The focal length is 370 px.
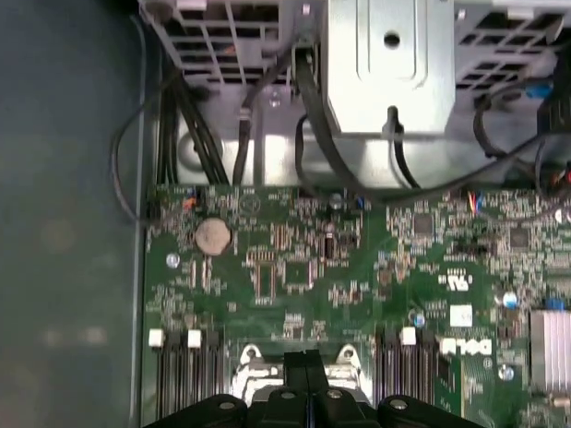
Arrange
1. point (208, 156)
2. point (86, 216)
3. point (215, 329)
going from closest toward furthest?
1. point (86, 216)
2. point (215, 329)
3. point (208, 156)

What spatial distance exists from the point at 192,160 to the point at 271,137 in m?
0.052

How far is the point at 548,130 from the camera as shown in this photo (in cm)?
17.2

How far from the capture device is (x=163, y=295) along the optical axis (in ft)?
0.690

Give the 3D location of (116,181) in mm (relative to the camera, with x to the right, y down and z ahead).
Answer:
(-80, -16, 172)

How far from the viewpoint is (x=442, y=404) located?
19.6cm

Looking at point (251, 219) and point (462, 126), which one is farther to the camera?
point (462, 126)

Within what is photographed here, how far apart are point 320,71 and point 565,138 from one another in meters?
0.181

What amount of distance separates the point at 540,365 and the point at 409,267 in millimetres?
91

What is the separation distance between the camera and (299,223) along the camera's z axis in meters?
0.215

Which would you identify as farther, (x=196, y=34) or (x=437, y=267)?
(x=437, y=267)

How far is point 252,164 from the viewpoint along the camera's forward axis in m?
0.231

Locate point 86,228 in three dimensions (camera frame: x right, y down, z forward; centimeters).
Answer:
(-8.4, 0.6, 15.2)

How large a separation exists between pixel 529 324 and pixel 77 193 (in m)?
0.250

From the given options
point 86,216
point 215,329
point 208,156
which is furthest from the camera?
point 208,156

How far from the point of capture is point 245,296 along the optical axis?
8.32 inches

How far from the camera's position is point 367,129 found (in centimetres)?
13.6

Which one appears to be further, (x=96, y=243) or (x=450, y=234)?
(x=450, y=234)

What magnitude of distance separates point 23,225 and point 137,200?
0.092 metres

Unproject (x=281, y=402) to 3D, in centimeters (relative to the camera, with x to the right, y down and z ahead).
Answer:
(-0.1, 5.2, 10.1)

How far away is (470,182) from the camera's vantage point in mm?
208

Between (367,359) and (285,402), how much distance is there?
0.124 metres

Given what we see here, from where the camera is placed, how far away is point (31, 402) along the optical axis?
0.383ft
